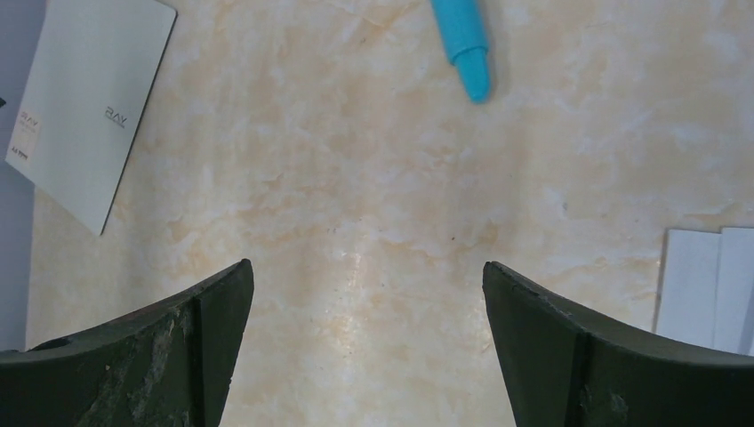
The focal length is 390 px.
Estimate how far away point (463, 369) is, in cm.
30.5
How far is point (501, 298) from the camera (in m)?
0.129
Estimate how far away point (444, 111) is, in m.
0.314
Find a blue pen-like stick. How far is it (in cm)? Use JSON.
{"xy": [464, 51], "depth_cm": 27.9}
